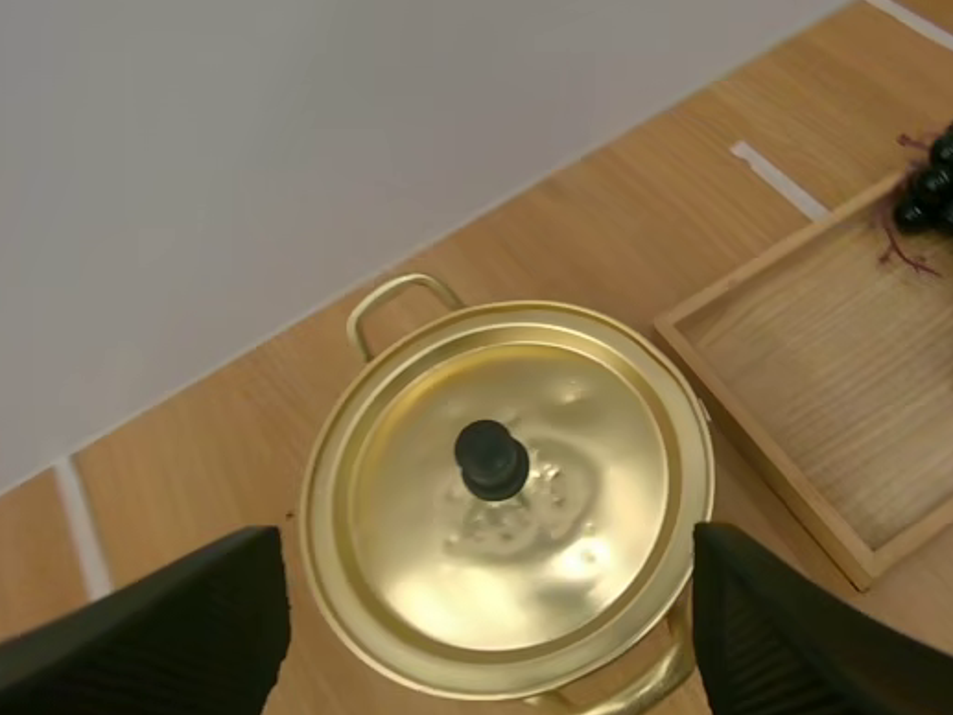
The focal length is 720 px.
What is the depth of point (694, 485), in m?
0.276
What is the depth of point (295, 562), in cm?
36.3
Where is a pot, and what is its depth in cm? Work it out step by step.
Pixel: (507, 491)
Opposite edges: (469, 698), (562, 304)
Size in the image = sqrt((562 - 469)^2 + (698 - 304)^2) = 405 px
Physical size: about 16.8 cm
Distance = focal length * physical size / size in the image = 720 * 16.8 / 405 = 29.9 cm
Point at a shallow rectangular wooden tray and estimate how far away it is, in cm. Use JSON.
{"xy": [843, 367], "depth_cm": 36.1}
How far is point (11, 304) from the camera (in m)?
0.334
